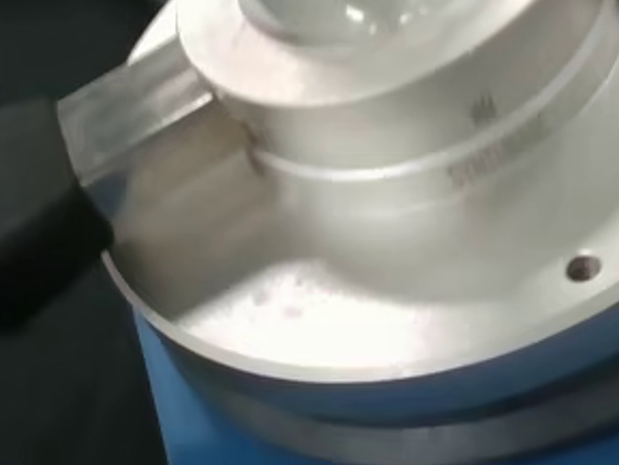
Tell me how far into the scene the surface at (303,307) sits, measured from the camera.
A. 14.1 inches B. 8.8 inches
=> B
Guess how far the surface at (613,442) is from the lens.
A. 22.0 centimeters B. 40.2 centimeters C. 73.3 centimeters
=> A
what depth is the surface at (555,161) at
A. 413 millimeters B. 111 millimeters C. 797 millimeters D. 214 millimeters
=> D
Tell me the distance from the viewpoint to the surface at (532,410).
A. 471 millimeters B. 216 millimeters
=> B
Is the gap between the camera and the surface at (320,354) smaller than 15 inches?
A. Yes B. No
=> A
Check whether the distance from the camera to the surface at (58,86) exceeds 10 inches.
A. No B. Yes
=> B
